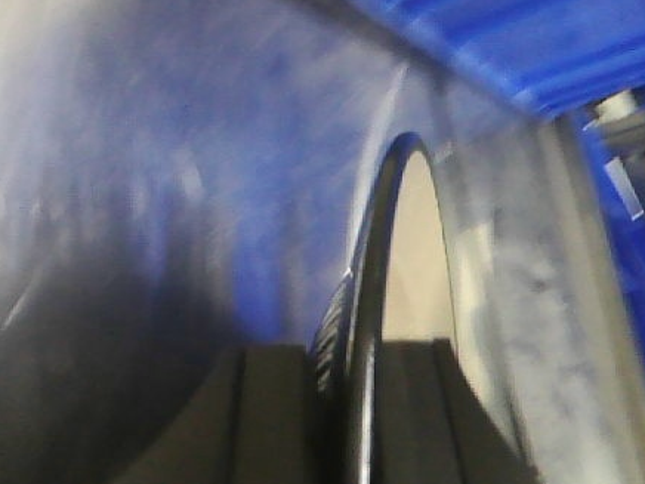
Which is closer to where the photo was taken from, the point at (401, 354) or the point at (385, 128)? the point at (401, 354)
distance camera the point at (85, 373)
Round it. 20 centimetres
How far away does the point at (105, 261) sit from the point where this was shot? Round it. 21 centimetres
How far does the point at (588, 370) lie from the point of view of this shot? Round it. 59 centimetres
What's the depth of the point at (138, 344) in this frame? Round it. 21 centimetres
